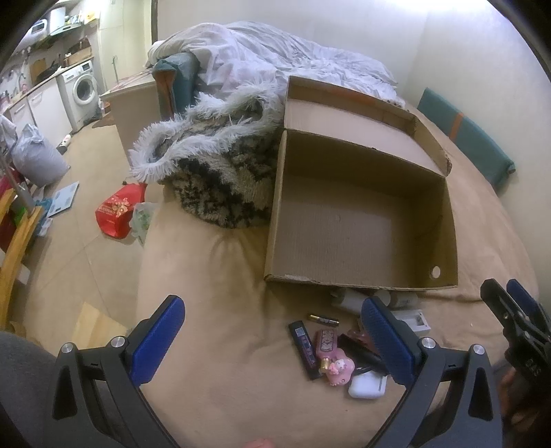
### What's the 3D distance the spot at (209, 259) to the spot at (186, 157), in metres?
0.162

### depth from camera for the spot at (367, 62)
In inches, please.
42.7

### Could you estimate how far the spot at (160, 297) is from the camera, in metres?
0.253

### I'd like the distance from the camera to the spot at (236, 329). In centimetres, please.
24.3

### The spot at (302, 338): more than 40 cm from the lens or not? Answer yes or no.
no

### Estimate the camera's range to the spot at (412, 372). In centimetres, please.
5.2

